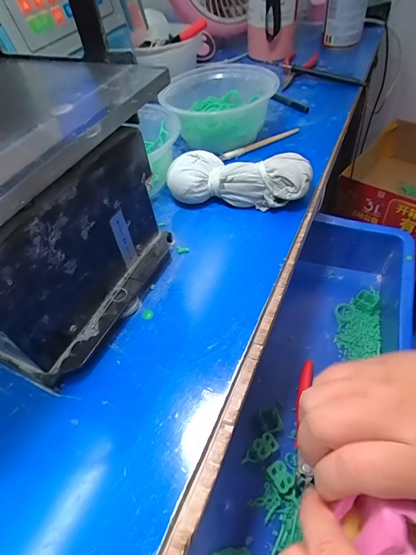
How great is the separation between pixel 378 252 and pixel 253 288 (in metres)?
0.222

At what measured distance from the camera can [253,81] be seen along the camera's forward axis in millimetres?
422

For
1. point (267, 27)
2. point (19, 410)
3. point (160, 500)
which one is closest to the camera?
point (160, 500)

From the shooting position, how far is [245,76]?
0.427 meters

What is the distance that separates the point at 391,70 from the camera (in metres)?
0.670

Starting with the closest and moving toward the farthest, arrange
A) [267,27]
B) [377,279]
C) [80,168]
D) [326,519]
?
[326,519]
[80,168]
[377,279]
[267,27]

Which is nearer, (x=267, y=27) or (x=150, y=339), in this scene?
(x=150, y=339)

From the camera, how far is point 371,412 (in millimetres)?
164

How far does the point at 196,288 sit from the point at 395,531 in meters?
0.191

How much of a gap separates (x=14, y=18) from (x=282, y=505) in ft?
1.620

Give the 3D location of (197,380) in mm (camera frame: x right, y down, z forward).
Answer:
(-7, 70, 234)

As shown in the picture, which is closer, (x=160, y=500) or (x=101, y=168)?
(x=160, y=500)

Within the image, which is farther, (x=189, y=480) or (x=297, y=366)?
(x=297, y=366)

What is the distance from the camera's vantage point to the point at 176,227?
33.5cm

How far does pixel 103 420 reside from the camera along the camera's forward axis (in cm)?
22.4

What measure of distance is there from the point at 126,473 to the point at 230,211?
0.238 m

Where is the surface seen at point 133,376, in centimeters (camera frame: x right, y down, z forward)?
(-5.2, 6.9, 24.1)

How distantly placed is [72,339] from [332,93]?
465 mm

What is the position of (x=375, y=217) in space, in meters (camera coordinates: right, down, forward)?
(0.326, -0.118, 0.677)

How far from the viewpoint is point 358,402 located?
170mm

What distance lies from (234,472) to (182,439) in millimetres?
139

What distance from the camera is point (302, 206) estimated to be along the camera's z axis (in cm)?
33.3

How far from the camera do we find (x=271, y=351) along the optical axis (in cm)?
38.9
